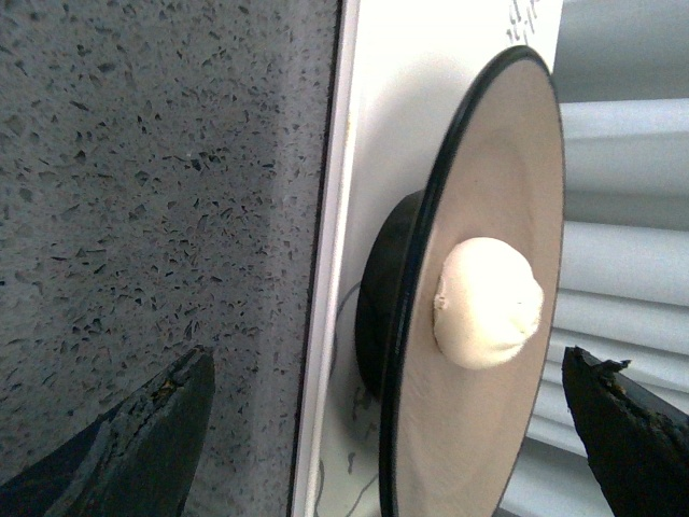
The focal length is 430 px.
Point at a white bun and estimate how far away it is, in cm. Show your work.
Location: (487, 304)
Edges: (470, 368), (505, 244)
Size in pixels = sqrt((505 - 470)^2 + (368 - 244)^2) = 129 px
Actual size ≈ 5.3 cm
Distance = focal length * actual size / size in pixels = 430 * 5.3 / 129 = 17.7 cm
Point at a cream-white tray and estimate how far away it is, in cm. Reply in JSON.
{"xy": [431, 64], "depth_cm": 20.4}
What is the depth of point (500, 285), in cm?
16.7
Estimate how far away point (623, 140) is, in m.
0.343
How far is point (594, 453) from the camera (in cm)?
8.8
